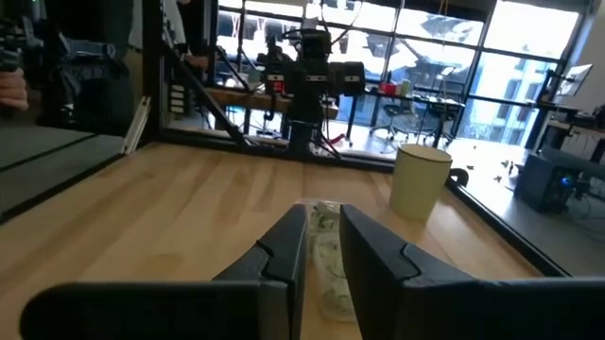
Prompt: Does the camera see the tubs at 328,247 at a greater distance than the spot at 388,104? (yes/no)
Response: No.

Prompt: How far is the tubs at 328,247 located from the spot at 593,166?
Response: Approximately 370.2 cm.

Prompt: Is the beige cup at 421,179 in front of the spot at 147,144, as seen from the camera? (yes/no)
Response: Yes.

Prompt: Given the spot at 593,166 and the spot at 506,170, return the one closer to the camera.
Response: The spot at 593,166.

